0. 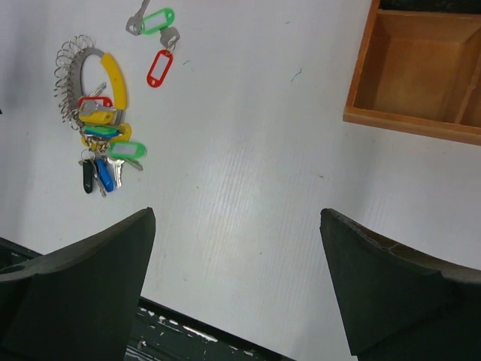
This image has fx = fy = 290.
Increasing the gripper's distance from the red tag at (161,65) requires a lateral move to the right.
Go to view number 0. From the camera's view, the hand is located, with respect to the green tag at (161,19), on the right.
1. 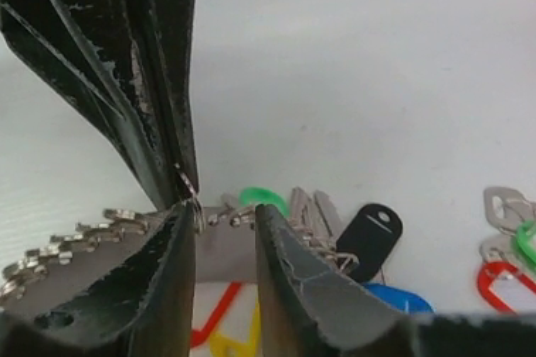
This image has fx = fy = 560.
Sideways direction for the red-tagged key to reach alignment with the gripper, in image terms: left.
